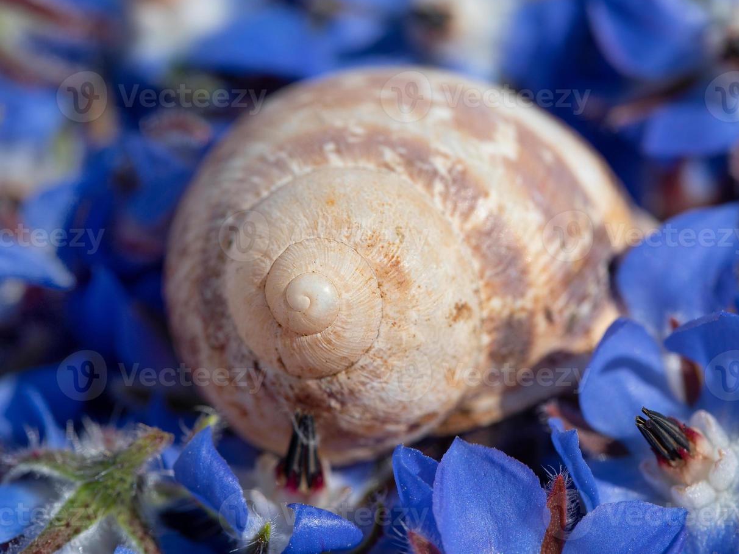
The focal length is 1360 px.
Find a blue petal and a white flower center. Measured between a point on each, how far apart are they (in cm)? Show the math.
Blue petal: at (267, 46), depth ≈ 11.7 cm
White flower center: at (705, 472), depth ≈ 8.7 cm
Gap in the image plane ≈ 4.5 cm
Depth gap = 11.7 − 8.7 = 3.0 cm
Distance = √(gap in the image plane² + depth gap²) = √(4.5² + 3.0²) = 5.4 cm
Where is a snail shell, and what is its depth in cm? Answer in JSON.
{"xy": [391, 259], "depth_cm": 8.4}
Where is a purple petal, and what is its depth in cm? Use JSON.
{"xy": [625, 383], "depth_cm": 9.1}
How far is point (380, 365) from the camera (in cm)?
8.6
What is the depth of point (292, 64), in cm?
11.6
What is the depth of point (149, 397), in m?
0.103
